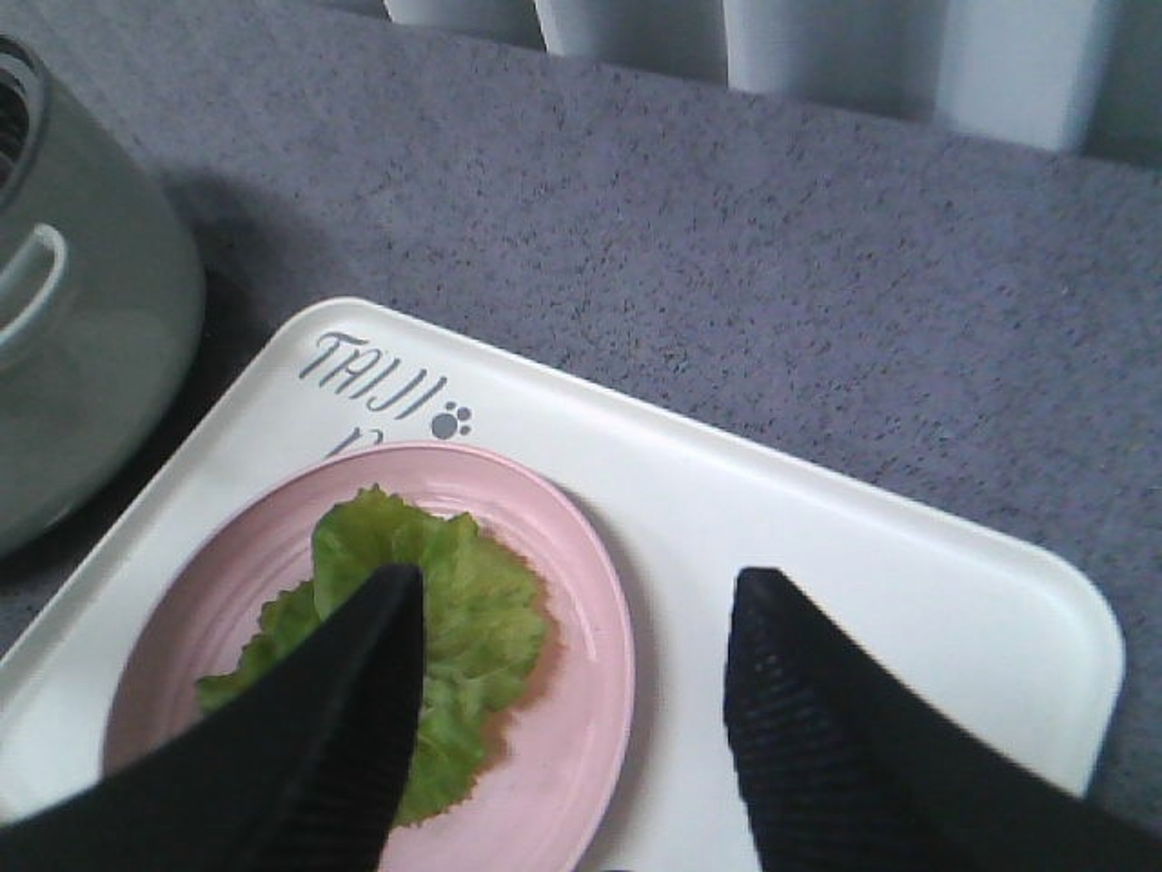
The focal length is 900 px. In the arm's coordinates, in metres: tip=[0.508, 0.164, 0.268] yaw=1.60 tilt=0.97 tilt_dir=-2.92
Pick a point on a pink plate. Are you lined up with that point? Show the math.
Pink plate: at (531, 816)
Where the gripper would land if it went straight down: (740, 846)
Offset right in the image ~ -0.069 m
Offset up in the image ~ 0.010 m
Image right, in the arm's axes = (cos(yaw), sin(yaw)) = (cos(1.60), sin(1.60)) = (-0.029, 1.000)
Image up, in the arm's axes = (-sin(yaw), cos(yaw)) = (-1.000, -0.029)
Move = offset right * image right + offset up * image up = -0.069 * (-0.029, 1.000) + 0.010 * (-1.000, -0.029) = (-0.008, -0.069) m
New position = tip + move = (0.508, 0.164) + (-0.008, -0.069) = (0.500, 0.095) m
Distance to move = sqrt((-0.008)**2 + (-0.069)**2) = 0.069 m
Lined up (within 0.02 m)? 0.069 >= 0.02, so no
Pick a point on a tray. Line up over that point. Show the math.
Tray: at (983, 618)
Where the gripper would land if it went straight down: (740, 846)
Offset right in the image ~ 0.087 m
Offset up in the image ~ 0.067 m
Image right, in the arm's axes = (cos(yaw), sin(yaw)) = (cos(1.60), sin(1.60)) = (-0.029, 1.000)
Image up, in the arm's axes = (-sin(yaw), cos(yaw)) = (-1.000, -0.029)
Move = offset right * image right + offset up * image up = 0.087 * (-0.029, 1.000) + 0.067 * (-1.000, -0.029) = (-0.070, 0.085) m
New position = tip + move = (0.508, 0.164) + (-0.070, 0.085) = (0.438, 0.249) m
Distance to move = sqrt((-0.070)**2 + 0.085**2) = 0.110 m
Lined up to begin with (within 0.02 m)? 0.110 >= 0.02, so no
